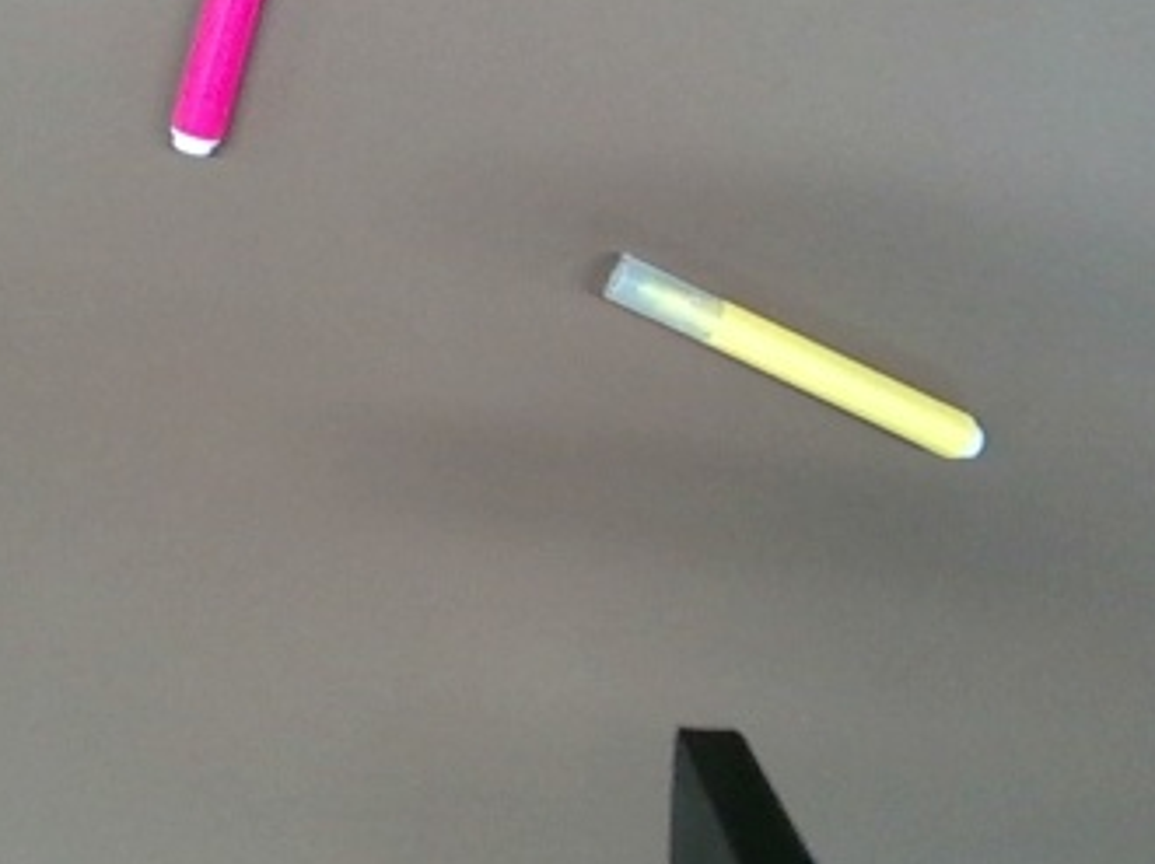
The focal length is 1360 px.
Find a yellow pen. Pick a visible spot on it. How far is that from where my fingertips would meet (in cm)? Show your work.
Where the fingertips would meet: pixel (290, 760), depth ≈ 16.4 cm
Yellow pen: pixel (792, 358), depth ≈ 43.3 cm
Forward = object depth - fingertip depth = 43.3 - 16.4 = 26.9 cm
Right of the fingertips ≈ 14.3 cm
Down from the fingertips ≈ -3.1 cm
Straight-line distance = √(forward² + right² + down²) = √(26.9² + 14.3² + (-3.1)²) = 30.6 cm
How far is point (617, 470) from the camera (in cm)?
45.0
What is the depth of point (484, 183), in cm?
42.6
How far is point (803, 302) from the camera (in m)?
0.434
